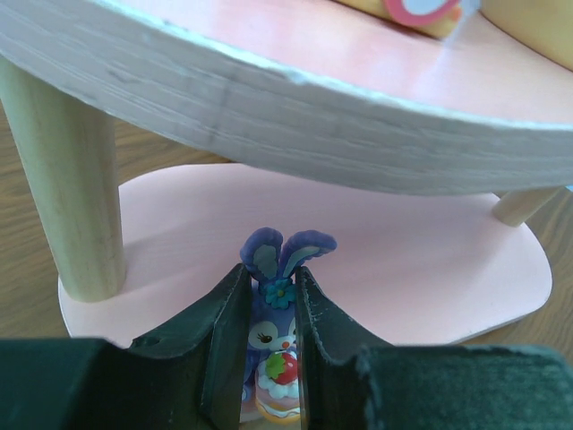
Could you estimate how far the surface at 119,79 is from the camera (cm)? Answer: 4.4 cm
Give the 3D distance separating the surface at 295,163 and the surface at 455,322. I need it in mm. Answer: 236 mm
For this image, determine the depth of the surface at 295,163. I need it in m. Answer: 0.048 m
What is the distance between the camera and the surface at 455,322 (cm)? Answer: 24.0 cm
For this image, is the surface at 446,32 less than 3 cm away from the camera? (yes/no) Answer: No
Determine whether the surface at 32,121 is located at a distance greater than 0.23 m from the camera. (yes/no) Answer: No
